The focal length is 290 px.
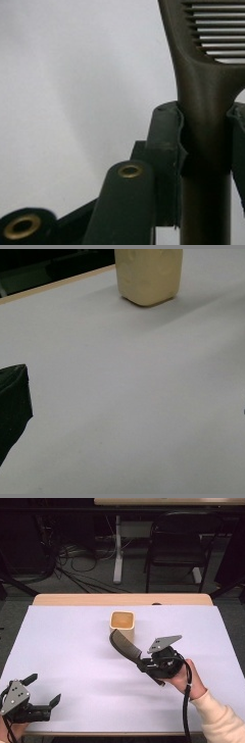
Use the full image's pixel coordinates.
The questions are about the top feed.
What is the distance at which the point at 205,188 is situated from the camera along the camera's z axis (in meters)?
0.09

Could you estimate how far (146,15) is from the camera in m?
0.26

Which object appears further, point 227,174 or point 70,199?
point 70,199

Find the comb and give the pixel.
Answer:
(232, 24)

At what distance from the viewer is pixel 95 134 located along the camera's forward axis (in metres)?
0.22

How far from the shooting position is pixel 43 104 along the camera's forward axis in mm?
241

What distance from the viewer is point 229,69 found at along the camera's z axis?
8.4 cm

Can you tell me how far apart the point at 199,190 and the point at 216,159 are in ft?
0.04

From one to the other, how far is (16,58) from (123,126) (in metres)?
0.12

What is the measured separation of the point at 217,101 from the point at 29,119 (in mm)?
179

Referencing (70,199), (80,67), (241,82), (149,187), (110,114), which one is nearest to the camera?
(149,187)

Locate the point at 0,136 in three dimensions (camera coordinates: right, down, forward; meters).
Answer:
(-0.088, 0.010, 0.235)

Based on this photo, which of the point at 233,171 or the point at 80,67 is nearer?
the point at 233,171

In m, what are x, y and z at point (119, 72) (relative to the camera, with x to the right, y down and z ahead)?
(-0.002, -0.041, 0.240)

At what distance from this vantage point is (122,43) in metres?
0.25

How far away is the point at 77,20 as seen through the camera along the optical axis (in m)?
0.27

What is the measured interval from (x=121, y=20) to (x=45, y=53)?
7.2 cm

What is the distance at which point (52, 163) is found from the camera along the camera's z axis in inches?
8.56
